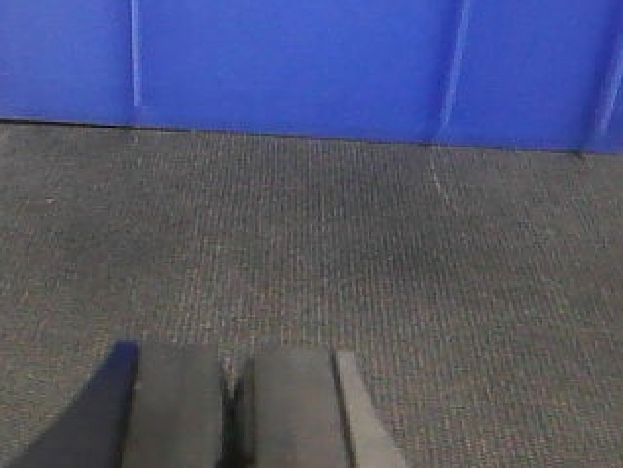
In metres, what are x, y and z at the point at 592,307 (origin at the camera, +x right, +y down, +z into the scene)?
(0.096, 0.025, 0.353)

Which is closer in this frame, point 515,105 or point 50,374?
point 50,374

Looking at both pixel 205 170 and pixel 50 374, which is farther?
pixel 205 170

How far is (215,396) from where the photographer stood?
0.10 metres

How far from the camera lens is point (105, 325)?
316 millimetres

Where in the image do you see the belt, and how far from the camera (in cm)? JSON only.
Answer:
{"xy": [549, 368], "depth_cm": 32.1}

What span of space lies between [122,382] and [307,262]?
0.844ft

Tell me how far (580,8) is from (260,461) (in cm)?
36.0

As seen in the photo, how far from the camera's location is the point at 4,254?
34.9cm

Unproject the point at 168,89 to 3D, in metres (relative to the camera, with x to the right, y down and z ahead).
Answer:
(-0.063, -0.064, 0.425)

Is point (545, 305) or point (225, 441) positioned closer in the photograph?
point (225, 441)

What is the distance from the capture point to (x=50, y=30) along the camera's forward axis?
16.02 inches

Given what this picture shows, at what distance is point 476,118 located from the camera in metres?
0.44

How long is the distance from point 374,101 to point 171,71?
90mm

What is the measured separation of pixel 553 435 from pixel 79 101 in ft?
0.81

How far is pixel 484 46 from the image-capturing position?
1.381 ft

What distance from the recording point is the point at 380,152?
0.45 meters

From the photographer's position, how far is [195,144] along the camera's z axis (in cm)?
44.0
